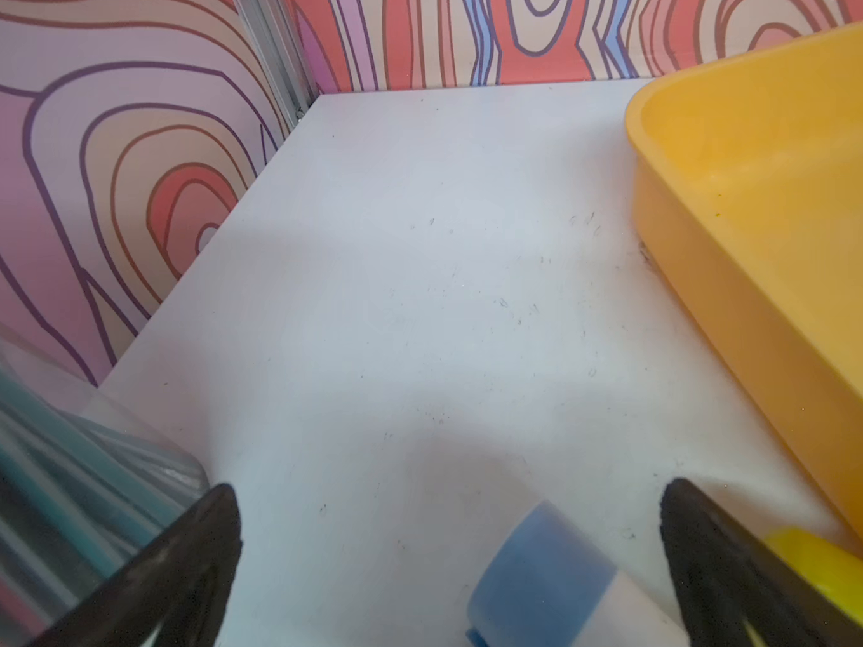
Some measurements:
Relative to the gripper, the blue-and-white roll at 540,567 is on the right.
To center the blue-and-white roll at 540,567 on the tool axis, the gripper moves 1.1 in to the right and 1.7 in down.
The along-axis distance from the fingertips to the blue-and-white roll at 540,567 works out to 0.5 in.
